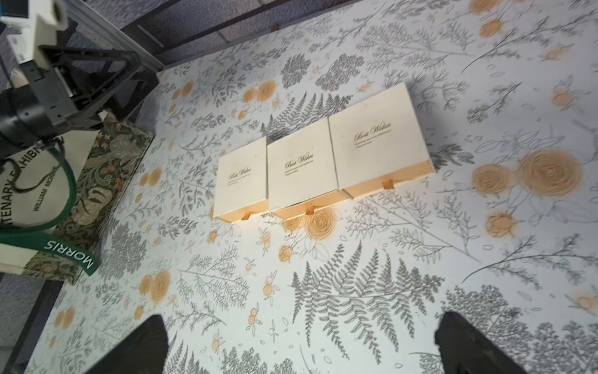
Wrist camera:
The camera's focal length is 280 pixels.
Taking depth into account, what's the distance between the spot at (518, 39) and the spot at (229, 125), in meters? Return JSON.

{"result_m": 0.410}

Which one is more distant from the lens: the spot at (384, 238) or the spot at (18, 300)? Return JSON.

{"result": "spot at (18, 300)"}

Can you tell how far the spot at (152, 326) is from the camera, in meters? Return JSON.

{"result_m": 0.089}

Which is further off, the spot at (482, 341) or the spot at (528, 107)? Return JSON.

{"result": "spot at (528, 107)"}

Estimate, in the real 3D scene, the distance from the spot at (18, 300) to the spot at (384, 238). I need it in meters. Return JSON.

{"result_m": 0.791}

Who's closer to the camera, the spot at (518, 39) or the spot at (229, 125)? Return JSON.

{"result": "spot at (518, 39)"}

